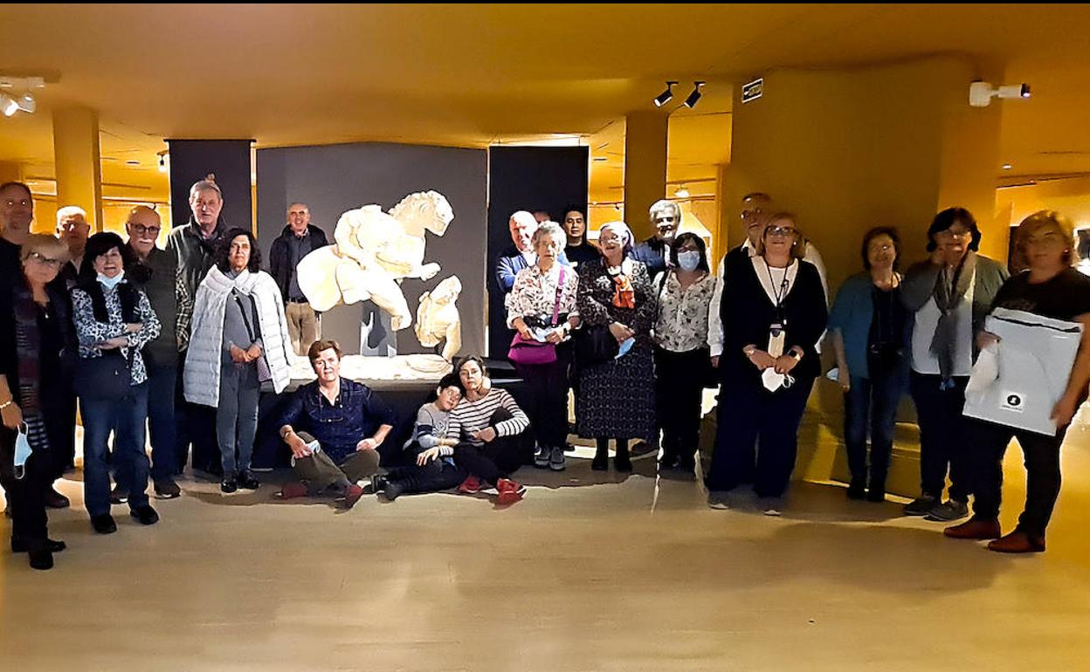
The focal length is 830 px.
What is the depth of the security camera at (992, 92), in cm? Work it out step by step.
Edges: (968, 94), (1031, 94)
Physical size ~ 30.7 cm
Size in pixels = 1031 - 968 = 63 px
Depth = focal length * physical size / size in pixels = 830 * 30.7 / 63 = 404.5 cm
